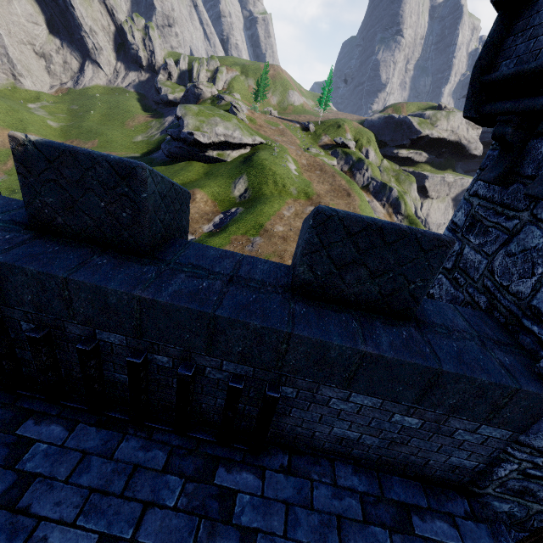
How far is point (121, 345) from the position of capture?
2789 mm

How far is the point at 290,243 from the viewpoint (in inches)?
1084

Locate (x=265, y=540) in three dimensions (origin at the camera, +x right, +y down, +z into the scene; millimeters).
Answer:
(-50, 2453, 2473)

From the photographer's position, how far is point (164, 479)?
270cm

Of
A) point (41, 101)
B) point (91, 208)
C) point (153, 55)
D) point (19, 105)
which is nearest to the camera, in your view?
point (91, 208)

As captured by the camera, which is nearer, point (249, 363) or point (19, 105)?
point (249, 363)

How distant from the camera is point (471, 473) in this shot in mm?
3066

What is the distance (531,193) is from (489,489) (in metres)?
3.45

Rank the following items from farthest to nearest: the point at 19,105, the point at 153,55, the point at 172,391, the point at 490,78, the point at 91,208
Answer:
the point at 153,55
the point at 19,105
the point at 490,78
the point at 172,391
the point at 91,208

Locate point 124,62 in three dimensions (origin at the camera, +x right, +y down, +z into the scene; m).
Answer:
(-37.92, -53.87, 69.94)

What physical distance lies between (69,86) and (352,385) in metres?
93.7

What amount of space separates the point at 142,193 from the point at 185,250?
846mm

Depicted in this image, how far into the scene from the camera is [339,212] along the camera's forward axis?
2525mm

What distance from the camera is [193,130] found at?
38.2 meters

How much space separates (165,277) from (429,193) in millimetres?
75818

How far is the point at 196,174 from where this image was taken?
3931 centimetres

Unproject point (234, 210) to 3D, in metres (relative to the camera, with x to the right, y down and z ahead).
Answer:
(-4.49, -7.39, 33.06)

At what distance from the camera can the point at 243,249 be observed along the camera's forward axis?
85.9 feet

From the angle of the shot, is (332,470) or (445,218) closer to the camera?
(332,470)

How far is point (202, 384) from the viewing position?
2920 mm

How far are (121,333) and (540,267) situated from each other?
4556 mm

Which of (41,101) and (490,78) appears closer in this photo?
(490,78)

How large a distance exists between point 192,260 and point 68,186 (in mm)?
1393
